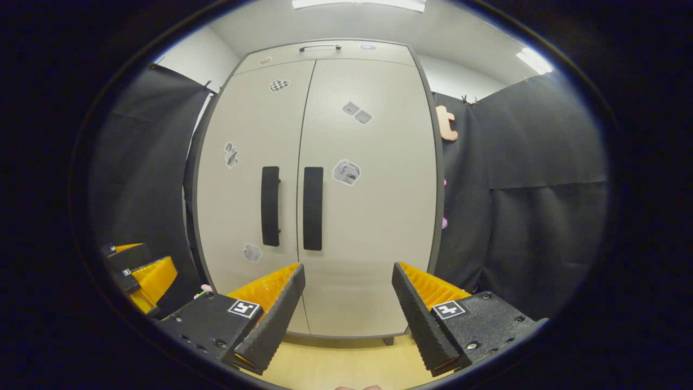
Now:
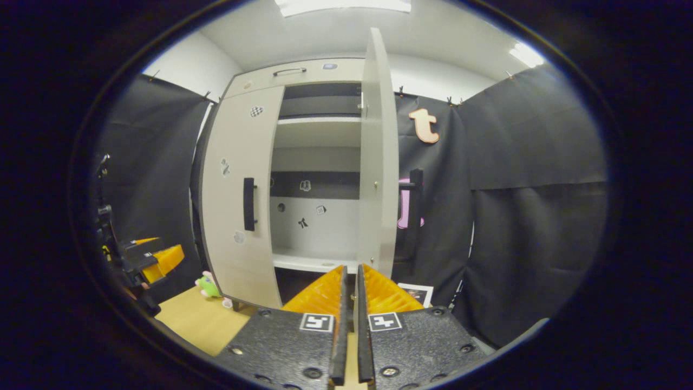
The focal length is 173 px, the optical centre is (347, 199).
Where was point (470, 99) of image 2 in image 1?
[485, 99]
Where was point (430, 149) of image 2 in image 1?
[451, 146]
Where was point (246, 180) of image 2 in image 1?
[265, 169]
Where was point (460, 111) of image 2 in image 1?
[475, 110]
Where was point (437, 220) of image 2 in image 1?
[459, 220]
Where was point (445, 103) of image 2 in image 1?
[461, 101]
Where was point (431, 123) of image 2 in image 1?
[450, 121]
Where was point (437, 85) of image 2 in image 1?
[450, 84]
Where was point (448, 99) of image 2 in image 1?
[463, 98]
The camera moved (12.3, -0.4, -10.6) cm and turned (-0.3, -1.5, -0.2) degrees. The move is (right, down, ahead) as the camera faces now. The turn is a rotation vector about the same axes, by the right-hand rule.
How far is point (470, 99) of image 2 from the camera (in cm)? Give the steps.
Same point in image 1: (485, 99)
Lens distortion: too large to triangulate
Depth by eye: about 78.1 cm
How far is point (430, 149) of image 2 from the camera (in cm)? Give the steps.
Same point in image 1: (451, 146)
Lens distortion: too large to triangulate
Depth by eye: about 93.9 cm
